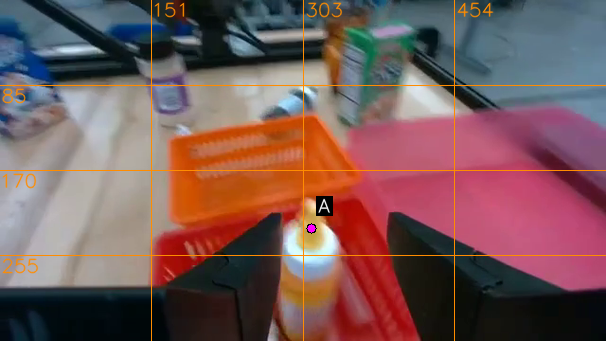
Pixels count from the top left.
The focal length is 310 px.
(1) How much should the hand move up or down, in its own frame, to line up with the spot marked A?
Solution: Offset is 2.2 centimeters down.
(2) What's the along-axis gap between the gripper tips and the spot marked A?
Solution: Still 3.5 centimeters.
